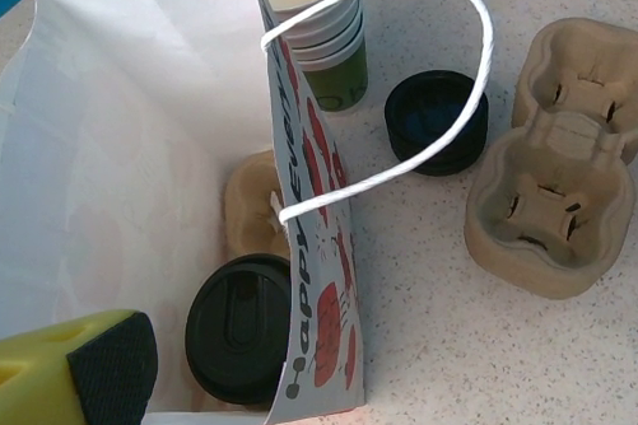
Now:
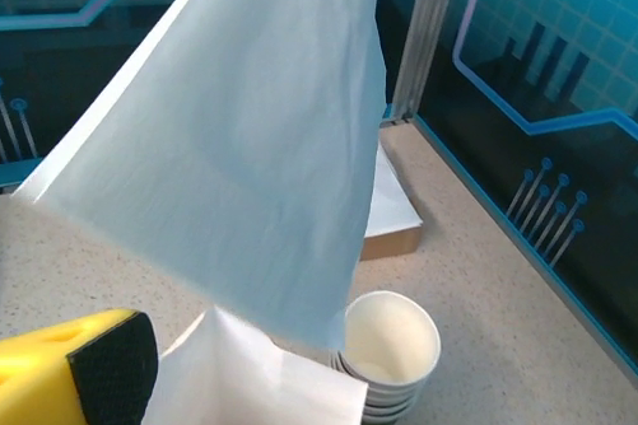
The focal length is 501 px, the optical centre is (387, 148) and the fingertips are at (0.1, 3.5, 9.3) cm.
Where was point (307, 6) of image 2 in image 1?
out of view
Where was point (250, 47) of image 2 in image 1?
out of view
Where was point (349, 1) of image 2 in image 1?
out of view
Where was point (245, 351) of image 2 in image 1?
[129, 30]
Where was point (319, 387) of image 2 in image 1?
[215, 7]
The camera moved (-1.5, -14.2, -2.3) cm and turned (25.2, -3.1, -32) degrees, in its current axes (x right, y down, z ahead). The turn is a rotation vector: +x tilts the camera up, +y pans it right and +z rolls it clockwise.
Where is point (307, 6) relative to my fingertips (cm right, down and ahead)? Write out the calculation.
Match in image 1: out of view, so can't triangulate
Depth: about 17.8 cm
Right of the camera = (x - centre x) * depth / focal length = (307 - 387) * 17.8 / 501 = -2.8 cm
Down from the camera = (y - centre y) * depth / focal length = (6 - 148) * 17.8 / 501 = -5.0 cm
Offset = (right, down, depth) - fingertips = (-2.8, -5.0, 17.8) - (0.1, 3.5, 9.3) = (-2.9, -8.5, 8.5) cm
Between the fingers? no
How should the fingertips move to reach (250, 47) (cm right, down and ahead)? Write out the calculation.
Match in image 1: out of view, so can't triangulate
Depth: about 15.7 cm
Right of the camera = (x - centre x) * depth / focal length = (250 - 387) * 15.7 / 501 = -4.3 cm
Down from the camera = (y - centre y) * depth / focal length = (47 - 148) * 15.7 / 501 = -3.2 cm
Offset = (right, down, depth) - fingertips = (-4.3, -3.2, 15.7) - (0.1, 3.5, 9.3) = (-4.4, -6.7, 6.4) cm
Between the fingers? no
